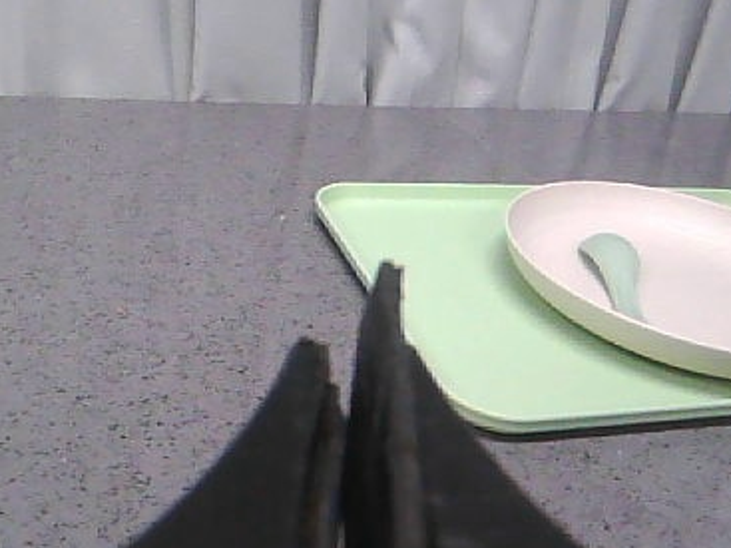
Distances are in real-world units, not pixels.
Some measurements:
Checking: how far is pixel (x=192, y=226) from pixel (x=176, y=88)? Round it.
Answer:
25 cm
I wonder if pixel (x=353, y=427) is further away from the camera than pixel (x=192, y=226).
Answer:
no
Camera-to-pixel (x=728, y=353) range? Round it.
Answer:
49 cm
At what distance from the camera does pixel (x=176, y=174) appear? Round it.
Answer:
67 cm
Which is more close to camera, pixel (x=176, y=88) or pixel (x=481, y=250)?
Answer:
pixel (x=481, y=250)
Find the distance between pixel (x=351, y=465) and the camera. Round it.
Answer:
11 cm
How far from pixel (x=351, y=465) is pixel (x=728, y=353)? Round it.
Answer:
42 cm
